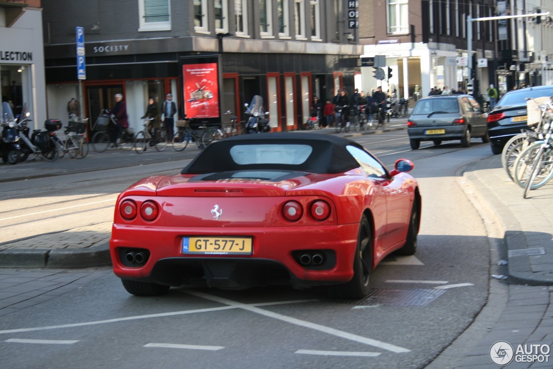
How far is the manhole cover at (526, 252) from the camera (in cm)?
682.4
